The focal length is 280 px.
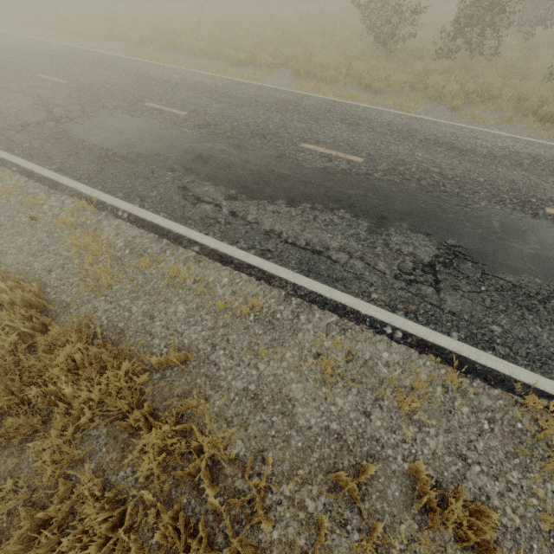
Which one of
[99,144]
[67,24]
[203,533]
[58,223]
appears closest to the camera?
[203,533]

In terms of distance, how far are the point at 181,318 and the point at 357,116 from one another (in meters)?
7.43

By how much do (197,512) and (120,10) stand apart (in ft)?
84.5

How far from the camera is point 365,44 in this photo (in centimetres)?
1327

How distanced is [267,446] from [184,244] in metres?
3.25

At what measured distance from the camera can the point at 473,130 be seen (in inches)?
296

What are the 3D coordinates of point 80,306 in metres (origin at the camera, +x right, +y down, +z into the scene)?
(-2.79, 0.42, 3.94)

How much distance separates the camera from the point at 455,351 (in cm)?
345

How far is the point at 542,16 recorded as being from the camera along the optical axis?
484 inches

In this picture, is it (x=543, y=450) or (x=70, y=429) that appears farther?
(x=543, y=450)

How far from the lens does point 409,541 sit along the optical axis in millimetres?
2453

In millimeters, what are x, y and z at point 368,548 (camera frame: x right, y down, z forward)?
(757, 2248, 2295)

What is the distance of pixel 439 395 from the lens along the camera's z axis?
10.6 feet

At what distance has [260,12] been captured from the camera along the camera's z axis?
698 inches

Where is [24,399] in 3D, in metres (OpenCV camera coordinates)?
(-2.78, 1.35, 3.05)

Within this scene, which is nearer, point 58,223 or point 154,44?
point 58,223

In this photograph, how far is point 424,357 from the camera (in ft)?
11.5

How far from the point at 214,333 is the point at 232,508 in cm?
185

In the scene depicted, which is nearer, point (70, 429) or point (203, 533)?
point (203, 533)

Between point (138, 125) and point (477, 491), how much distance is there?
9259 mm

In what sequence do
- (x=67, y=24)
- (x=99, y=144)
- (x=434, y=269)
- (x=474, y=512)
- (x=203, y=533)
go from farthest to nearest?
(x=67, y=24)
(x=99, y=144)
(x=434, y=269)
(x=474, y=512)
(x=203, y=533)

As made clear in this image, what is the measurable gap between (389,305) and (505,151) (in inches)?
233

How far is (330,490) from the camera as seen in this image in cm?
267
